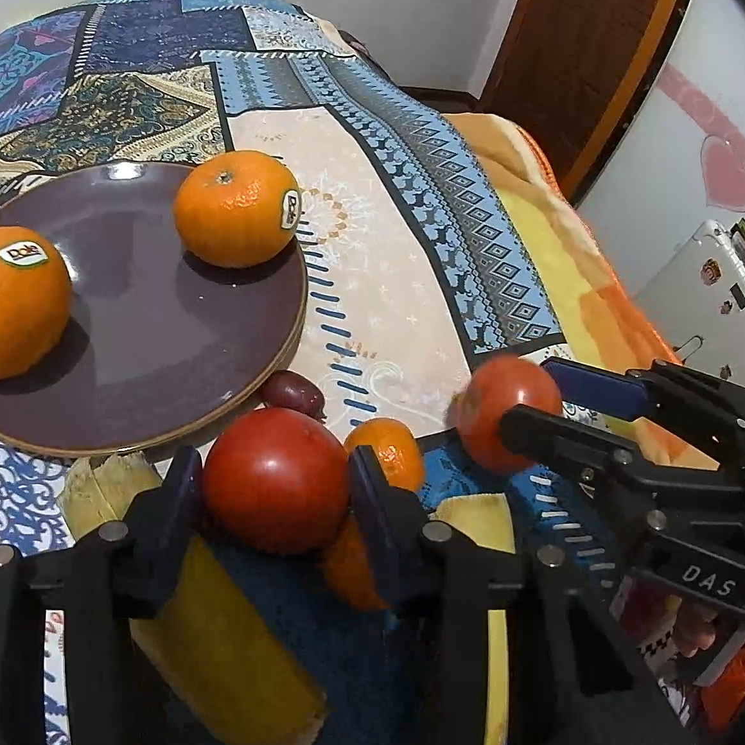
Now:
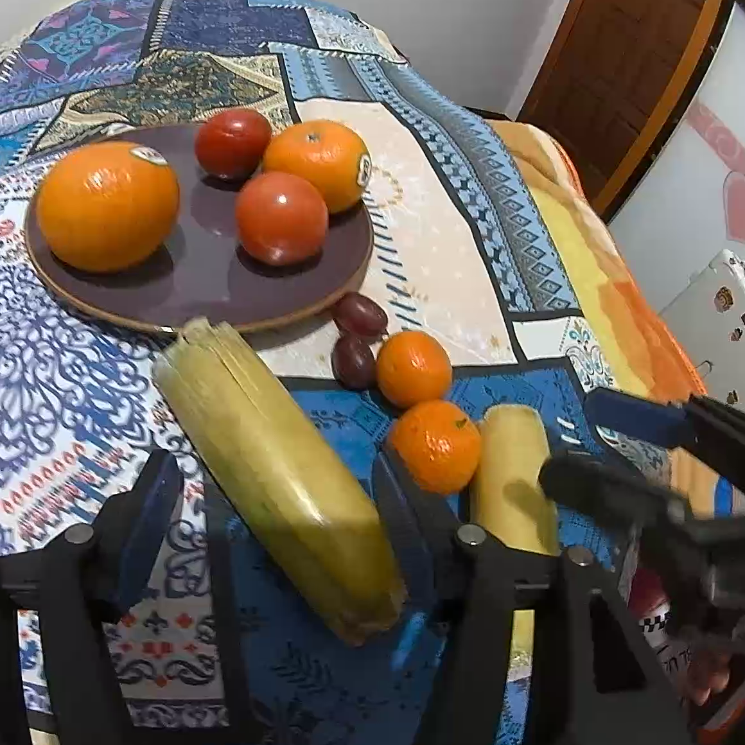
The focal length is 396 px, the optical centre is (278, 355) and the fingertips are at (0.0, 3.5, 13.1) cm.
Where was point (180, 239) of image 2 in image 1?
[86, 319]
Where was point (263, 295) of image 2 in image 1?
[177, 386]
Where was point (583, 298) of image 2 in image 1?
[564, 319]
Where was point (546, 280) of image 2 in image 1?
[521, 304]
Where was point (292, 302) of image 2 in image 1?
[208, 398]
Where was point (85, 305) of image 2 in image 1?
out of view
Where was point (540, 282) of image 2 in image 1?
[513, 308]
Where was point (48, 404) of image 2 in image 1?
out of view
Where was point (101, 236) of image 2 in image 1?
out of view
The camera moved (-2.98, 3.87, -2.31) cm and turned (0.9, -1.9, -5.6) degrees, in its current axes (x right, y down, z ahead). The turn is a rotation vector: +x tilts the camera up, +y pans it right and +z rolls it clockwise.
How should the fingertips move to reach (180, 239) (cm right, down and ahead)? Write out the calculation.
Match in image 1: (86, 319)
Lens distortion: too large to triangulate
Depth ≈ 19.7 cm
Right of the camera ≈ -5.1 cm
Down from the camera ≈ -6.1 cm
Offset = (right, down, depth) - fingertips = (-5.1, -6.1, 19.7) - (0.0, 3.5, 13.1) = (-5.1, -9.6, 6.6) cm
Would closing now pinch that exact spot? no
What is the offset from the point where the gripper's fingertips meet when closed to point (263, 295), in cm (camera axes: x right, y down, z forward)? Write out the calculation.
Match in image 1: (177, 386)
Lens distortion: small
Without the rotation = (177, 386) rotated by (-0.9, 1.9, 5.6) degrees = (188, 383)
Disparity in y = 383 - 295 = 88 px
Pixels from centre = 383 - 355 = 28 px
Depth = (focal length × move down - pixels from centre × move ahead) / disparity = (396 × 3.87 - 28 × (-2.31)) / 88 = (1532.52 - (-64.68)) / 88 = 1597.2 / 88 = 18.2 cm
Right of the camera = (x - centre x) × depth / focal length = (263 - 278) × 18.2 / 396 = -0.7 cm
Down from the camera = (y - centre y) × depth / focal length = (295 - 355) × 18.2 / 396 = -2.8 cm
Offset = (right, down, depth) - fingertips = (-0.7, -2.8, 18.2) - (0.0, 3.5, 13.1) = (-0.7, -6.3, 5.1) cm
Would closing now pinch that exact spot? no
